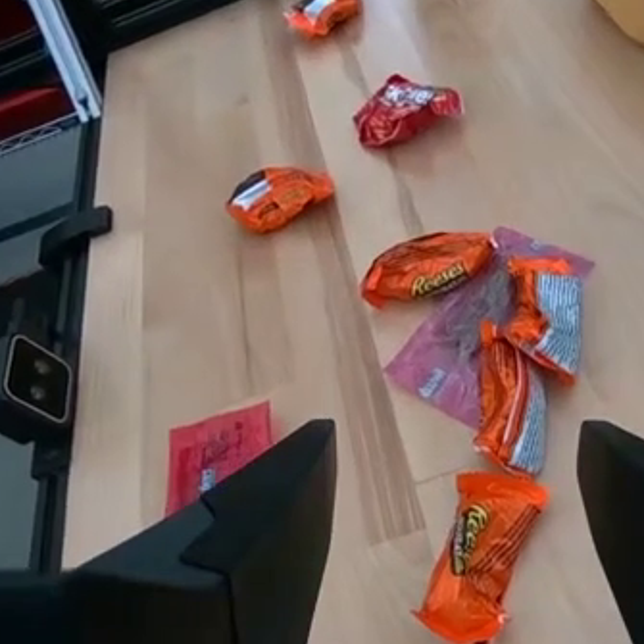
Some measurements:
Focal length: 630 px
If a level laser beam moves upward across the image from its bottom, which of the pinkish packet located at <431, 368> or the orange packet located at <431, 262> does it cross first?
The pinkish packet.
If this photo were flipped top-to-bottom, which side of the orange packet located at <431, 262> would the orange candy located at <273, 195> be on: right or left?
Left.
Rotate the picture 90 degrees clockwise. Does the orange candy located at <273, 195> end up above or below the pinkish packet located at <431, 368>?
Above.
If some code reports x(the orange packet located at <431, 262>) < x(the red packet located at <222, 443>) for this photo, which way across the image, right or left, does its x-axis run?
Left.
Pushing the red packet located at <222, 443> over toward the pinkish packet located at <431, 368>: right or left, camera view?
Right.
